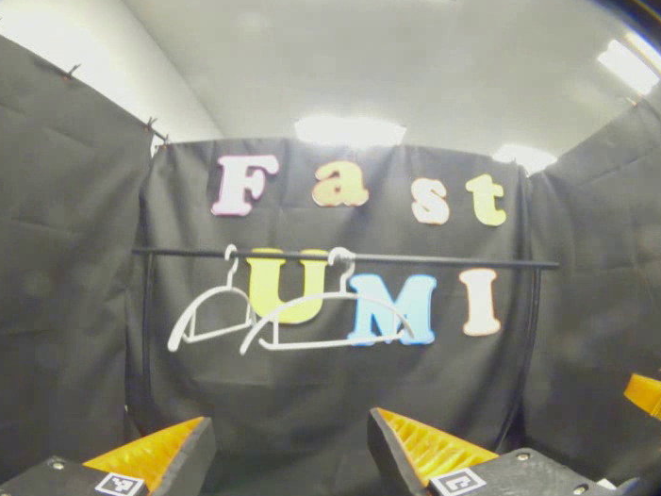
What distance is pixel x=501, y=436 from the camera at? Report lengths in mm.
920
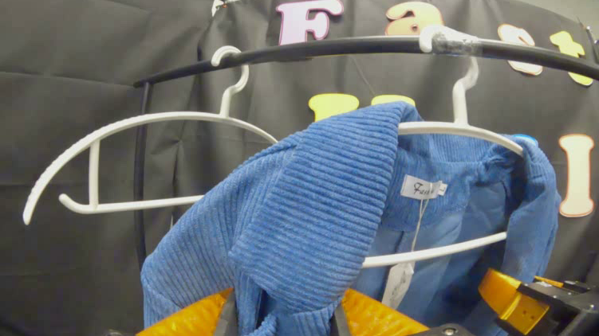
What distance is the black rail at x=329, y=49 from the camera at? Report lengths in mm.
216
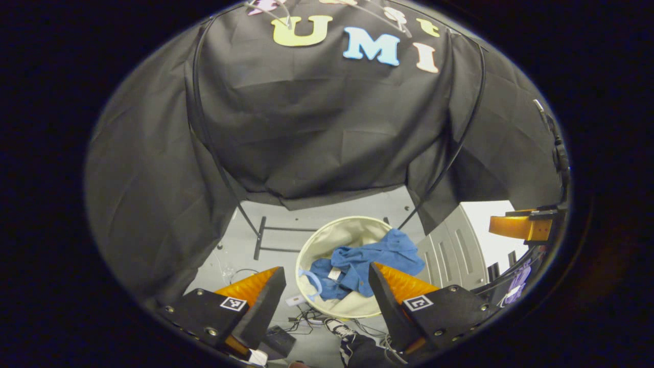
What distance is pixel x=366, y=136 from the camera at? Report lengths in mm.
919
